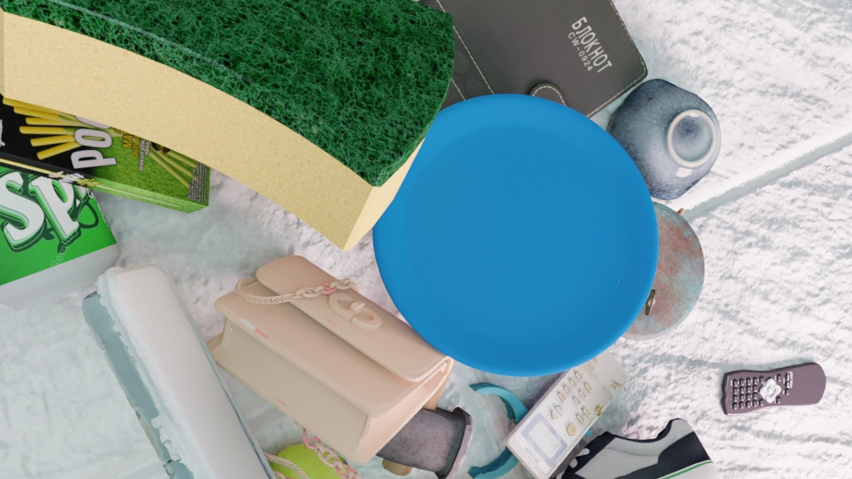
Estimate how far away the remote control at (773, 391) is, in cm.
77.6
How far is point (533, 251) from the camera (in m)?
0.581
